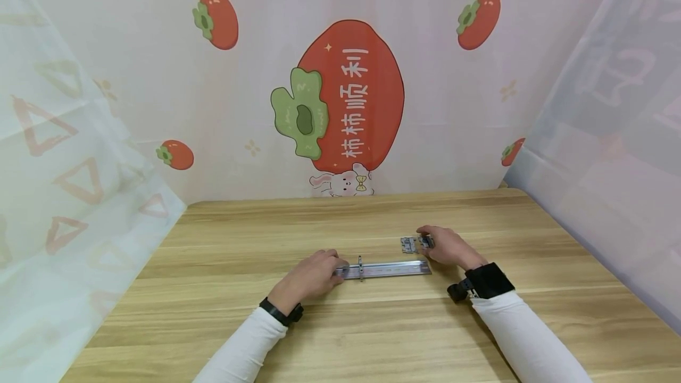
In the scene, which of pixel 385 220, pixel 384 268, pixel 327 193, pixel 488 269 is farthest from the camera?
pixel 327 193

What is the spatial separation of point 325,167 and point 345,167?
55 millimetres

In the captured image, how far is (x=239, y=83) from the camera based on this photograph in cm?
52.3

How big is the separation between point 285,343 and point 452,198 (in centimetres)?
58.4

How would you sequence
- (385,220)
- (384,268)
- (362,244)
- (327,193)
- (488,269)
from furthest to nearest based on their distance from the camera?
(327,193)
(385,220)
(362,244)
(384,268)
(488,269)

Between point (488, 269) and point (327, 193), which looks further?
point (327, 193)

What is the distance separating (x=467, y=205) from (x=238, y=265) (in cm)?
62.3

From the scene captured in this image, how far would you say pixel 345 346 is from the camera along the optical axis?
0.41 m

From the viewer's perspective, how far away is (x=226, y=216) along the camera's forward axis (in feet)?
2.26

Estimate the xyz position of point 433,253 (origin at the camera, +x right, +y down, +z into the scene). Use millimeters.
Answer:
(172, 139, 499)

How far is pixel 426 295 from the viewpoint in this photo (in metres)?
0.49

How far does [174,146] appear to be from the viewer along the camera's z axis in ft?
1.88

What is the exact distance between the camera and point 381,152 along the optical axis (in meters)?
0.65

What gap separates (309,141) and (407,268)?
0.40 m

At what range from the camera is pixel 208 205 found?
0.72 meters

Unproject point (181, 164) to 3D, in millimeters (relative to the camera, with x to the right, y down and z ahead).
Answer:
(-405, -72, 614)

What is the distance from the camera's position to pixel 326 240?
61.8cm

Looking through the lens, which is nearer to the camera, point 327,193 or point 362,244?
point 362,244

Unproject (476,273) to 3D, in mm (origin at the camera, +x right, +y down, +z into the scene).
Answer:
(217, 153, 419)

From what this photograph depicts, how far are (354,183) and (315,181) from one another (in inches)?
4.44

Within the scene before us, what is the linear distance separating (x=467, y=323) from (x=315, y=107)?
1.817 ft

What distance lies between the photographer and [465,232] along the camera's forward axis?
2.016 ft

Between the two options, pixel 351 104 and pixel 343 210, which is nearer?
pixel 351 104
